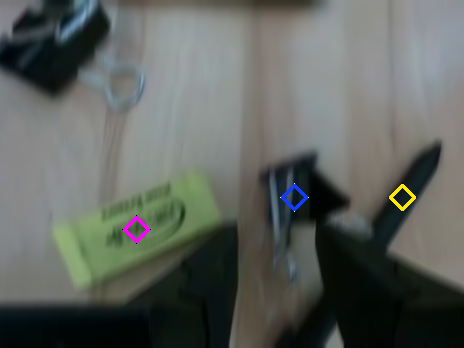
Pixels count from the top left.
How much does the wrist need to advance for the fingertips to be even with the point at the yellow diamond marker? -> around 1.9 cm
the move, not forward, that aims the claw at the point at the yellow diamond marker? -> right: 5.3 cm, up: 0.5 cm
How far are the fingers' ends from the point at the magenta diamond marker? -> around 4.6 cm
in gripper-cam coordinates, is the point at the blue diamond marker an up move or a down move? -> up
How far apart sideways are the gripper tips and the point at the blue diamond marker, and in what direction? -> right: 0.5 cm
